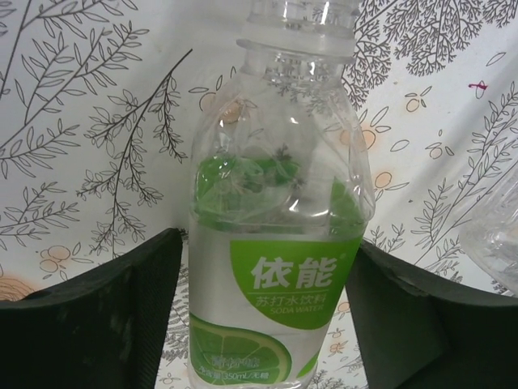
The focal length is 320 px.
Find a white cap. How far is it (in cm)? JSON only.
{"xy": [316, 27], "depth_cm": 11.2}
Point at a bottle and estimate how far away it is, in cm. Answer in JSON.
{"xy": [283, 192], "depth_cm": 8.9}
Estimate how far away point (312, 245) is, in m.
0.09
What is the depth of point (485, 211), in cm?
16.8
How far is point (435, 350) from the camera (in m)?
0.06
